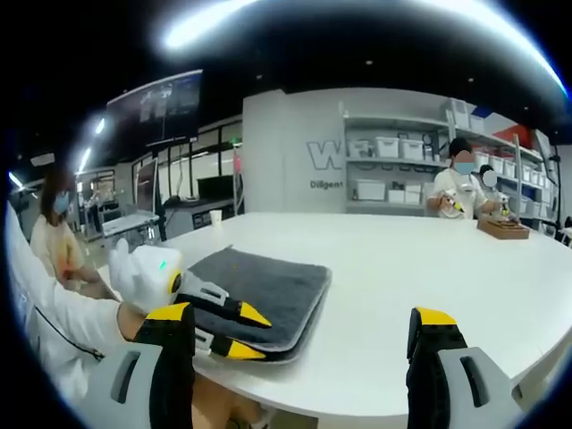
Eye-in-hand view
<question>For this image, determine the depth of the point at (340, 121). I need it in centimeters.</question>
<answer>270.3 centimeters from the camera.</answer>
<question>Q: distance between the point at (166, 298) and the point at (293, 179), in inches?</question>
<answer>Approximately 121.6 inches.</answer>
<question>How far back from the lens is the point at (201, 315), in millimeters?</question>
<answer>Maybe 280 millimeters.</answer>
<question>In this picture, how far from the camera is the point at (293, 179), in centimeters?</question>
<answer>Somewhere near 312.4 centimeters.</answer>
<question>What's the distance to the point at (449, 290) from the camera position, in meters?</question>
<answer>That's 0.295 meters.</answer>
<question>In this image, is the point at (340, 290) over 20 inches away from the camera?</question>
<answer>no</answer>
